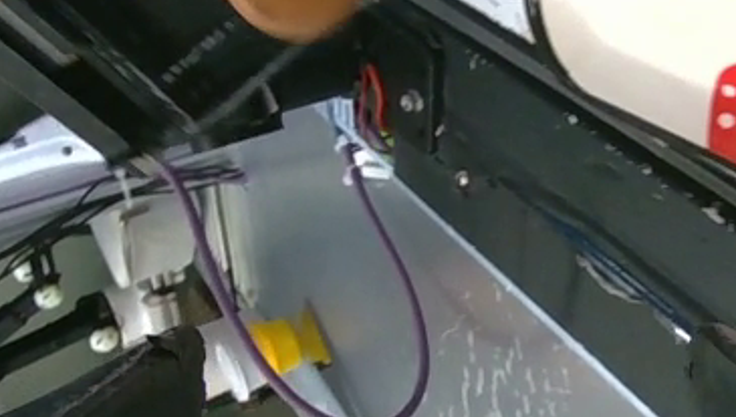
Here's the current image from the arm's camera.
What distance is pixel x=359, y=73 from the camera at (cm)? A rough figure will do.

55

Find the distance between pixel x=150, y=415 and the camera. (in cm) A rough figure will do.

12

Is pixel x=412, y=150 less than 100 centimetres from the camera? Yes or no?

yes

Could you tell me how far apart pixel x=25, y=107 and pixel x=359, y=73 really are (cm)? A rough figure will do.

29

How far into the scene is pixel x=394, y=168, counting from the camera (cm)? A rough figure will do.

58

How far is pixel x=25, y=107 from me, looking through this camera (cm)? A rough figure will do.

28

